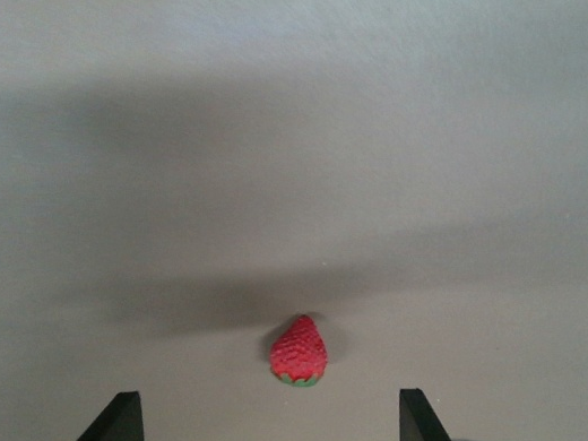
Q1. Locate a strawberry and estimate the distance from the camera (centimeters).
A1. (x=297, y=352), 23.6 centimeters

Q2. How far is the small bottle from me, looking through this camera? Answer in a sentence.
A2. I can't tell, because I don't see any small bottle.

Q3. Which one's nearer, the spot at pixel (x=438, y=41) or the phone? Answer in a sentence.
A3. There isn't a phone in this view.

